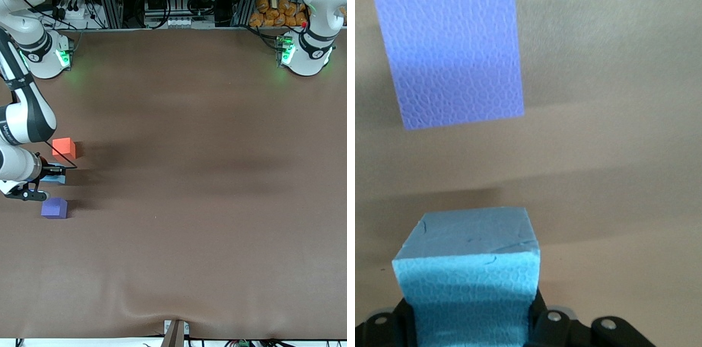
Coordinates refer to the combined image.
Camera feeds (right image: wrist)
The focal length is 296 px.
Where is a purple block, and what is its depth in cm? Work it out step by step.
Position in the image: (451, 60)
Edge pixels: (389, 65), (519, 54)
Size in the image = √((519 - 389)² + (65 - 54)²) = 130 px
Actual size ≈ 5.8 cm
Depth = focal length × actual size / size in the image = 296 × 5.8 / 130 = 13.2 cm
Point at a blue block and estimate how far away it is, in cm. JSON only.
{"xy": [468, 287], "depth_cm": 13.2}
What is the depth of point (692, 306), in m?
0.279
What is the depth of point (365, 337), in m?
0.104
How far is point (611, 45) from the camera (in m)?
0.187
